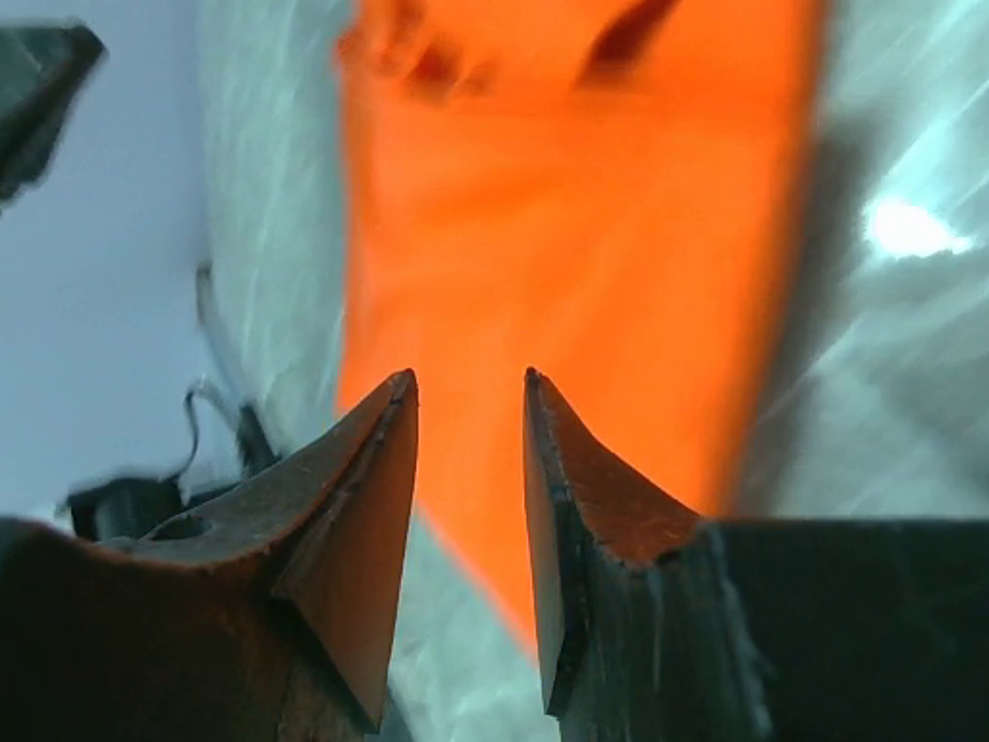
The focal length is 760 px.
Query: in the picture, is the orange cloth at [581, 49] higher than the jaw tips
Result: Yes.
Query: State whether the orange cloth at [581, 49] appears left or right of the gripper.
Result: Right.
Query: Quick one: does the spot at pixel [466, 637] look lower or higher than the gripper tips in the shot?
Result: Lower.
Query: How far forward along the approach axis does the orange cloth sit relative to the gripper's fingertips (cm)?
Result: About 7.5 cm.
